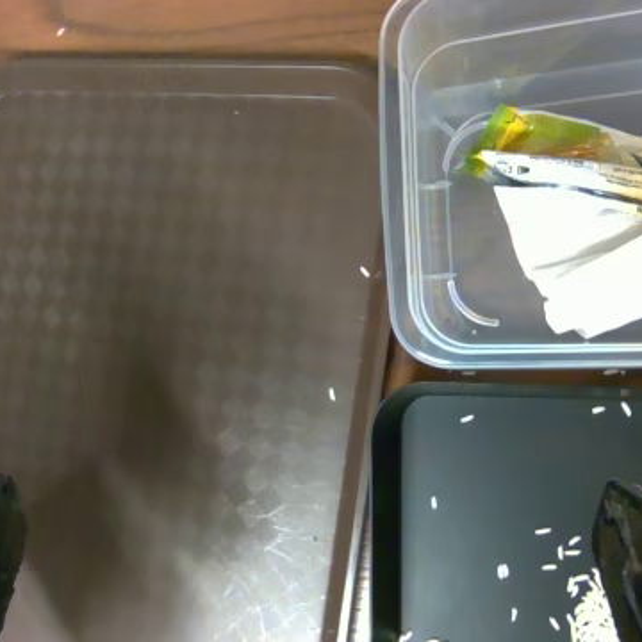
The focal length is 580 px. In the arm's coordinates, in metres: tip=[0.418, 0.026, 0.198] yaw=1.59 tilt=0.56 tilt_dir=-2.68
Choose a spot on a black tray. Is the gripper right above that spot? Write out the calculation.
Black tray: pixel (514, 469)
Going straight down, the gripper lands at: (410, 418)
Gap right in the image ≈ 0.050 m
Gap up in the image ≈ -0.023 m
Image right, in the arm's axes = (cos(yaw), sin(yaw)) = (cos(1.59), sin(1.59)) = (-0.019, 1.000)
Image up, in the arm's axes = (-sin(yaw), cos(yaw)) = (-1.000, -0.019)
Move = gap right × image right + gap up × image up = 0.050 × (-0.019, 1.000) + (-0.023) × (-1.000, -0.019) = (0.022, 0.050) m
Goal = tip + move = (0.418, 0.026) + (0.022, 0.050) = (0.440, 0.076) m
Distance to move = √(0.022² + 0.050²) = 0.055 m
Lined up (within 0.02 m)? 0.055 ≥ 0.02, so no
